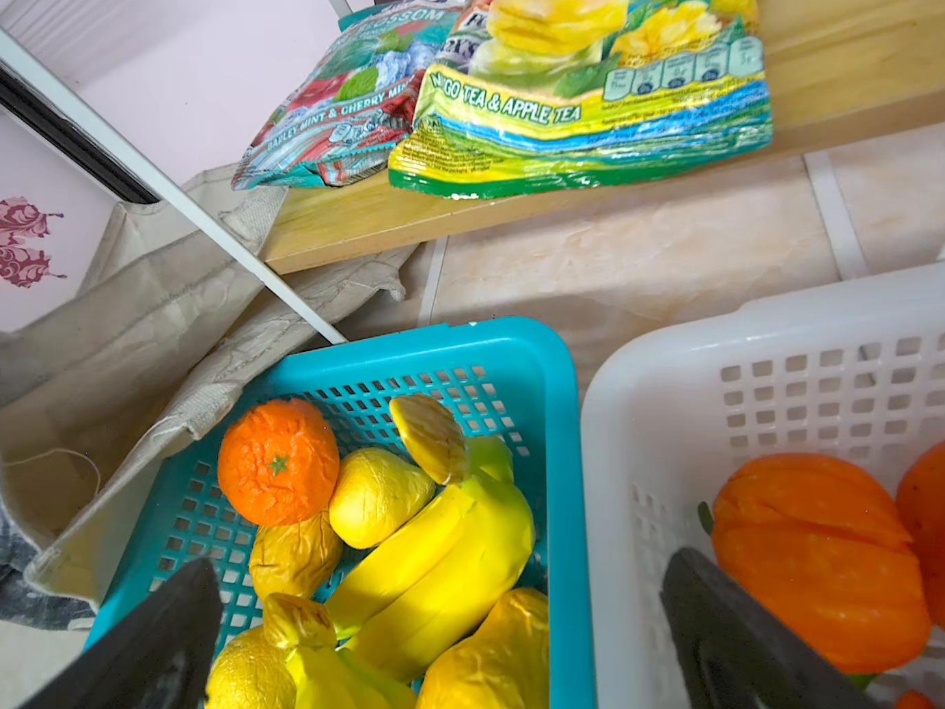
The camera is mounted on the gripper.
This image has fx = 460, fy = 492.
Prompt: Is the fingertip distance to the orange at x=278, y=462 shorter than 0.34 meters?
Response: yes

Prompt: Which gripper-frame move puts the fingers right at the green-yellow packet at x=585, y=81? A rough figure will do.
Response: Roughly 0.05 meters right, 0.08 meters up and 0.11 meters forward.

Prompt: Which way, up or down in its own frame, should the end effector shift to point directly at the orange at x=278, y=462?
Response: In gripper coordinates, pointing straight at the orange at x=278, y=462 requires the gripper to move down.

